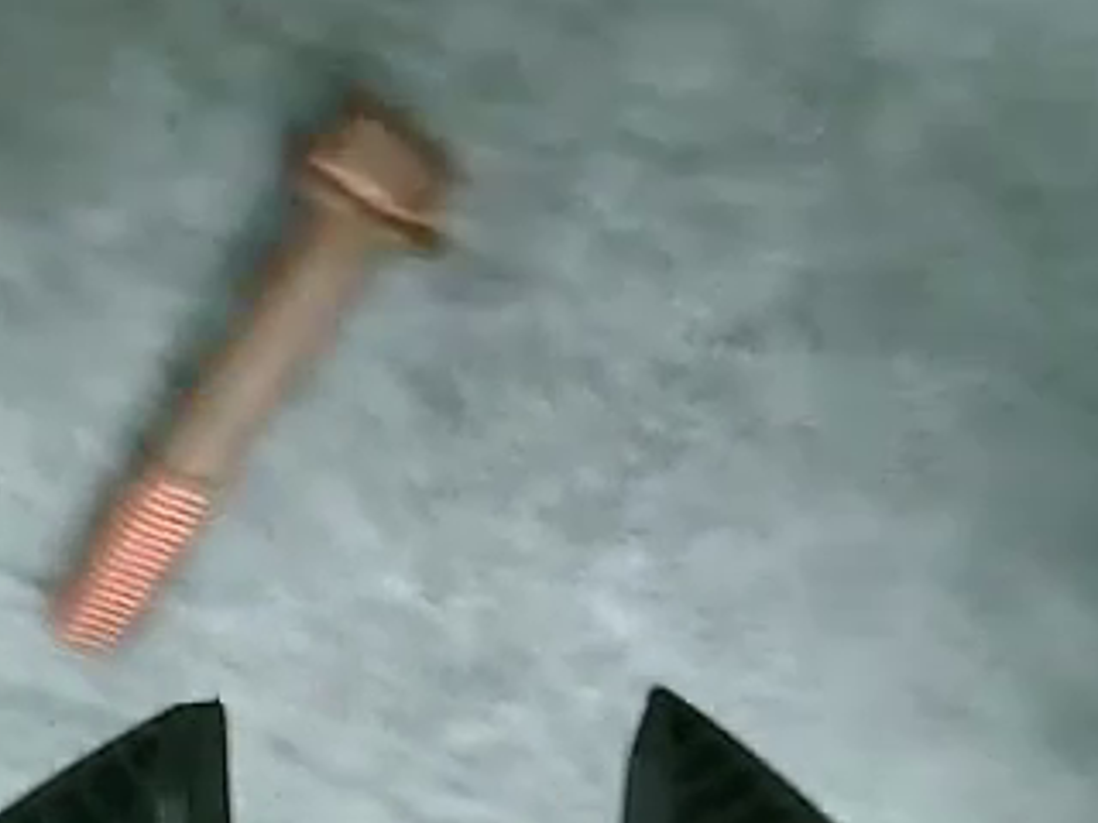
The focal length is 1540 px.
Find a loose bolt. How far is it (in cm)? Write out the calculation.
Location: (265, 365)
Edges: (85, 552), (420, 138)
Size in the image = √((420 - 85)² + (552 - 138)²) = 533 px
Actual size ≈ 6.5 cm
Depth = focal length · actual size / size in the image = 1540 · 6.5 / 533 = 18.8 cm
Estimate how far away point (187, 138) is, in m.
0.172
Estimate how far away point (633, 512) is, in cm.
18.8
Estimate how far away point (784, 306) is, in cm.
17.8
